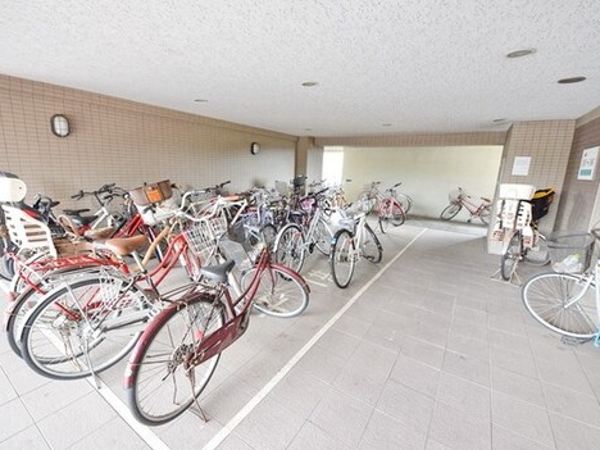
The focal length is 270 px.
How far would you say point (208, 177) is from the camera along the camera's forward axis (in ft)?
17.8

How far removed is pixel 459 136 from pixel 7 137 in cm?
748

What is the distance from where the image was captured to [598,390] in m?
1.79

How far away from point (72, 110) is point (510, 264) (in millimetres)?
6329

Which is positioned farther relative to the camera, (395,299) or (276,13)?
(395,299)

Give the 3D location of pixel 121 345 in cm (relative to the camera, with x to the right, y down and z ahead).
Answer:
(-132, 89, 200)

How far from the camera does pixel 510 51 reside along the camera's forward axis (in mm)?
1890

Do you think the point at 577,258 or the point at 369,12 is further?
the point at 577,258

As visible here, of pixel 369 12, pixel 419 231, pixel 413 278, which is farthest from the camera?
pixel 419 231

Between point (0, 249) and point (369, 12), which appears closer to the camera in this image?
point (369, 12)

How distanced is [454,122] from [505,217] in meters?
1.98

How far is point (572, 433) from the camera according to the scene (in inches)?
58.1

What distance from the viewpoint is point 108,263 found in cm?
178

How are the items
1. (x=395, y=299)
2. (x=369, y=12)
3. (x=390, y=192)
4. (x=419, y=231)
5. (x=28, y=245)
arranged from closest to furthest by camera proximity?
1. (x=369, y=12)
2. (x=28, y=245)
3. (x=395, y=299)
4. (x=419, y=231)
5. (x=390, y=192)

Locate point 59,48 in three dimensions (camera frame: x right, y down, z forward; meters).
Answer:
(-1.87, -1.38, 2.11)

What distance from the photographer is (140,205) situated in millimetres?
2550

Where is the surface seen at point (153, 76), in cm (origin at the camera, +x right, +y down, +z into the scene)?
(-149, -150, 275)

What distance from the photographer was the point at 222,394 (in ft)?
5.42

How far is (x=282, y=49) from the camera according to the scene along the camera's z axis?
1999mm

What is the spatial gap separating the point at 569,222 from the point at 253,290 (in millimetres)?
4673

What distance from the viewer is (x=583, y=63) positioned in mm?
2057

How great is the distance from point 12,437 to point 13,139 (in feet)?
10.7

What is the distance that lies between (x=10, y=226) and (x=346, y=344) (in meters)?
2.80
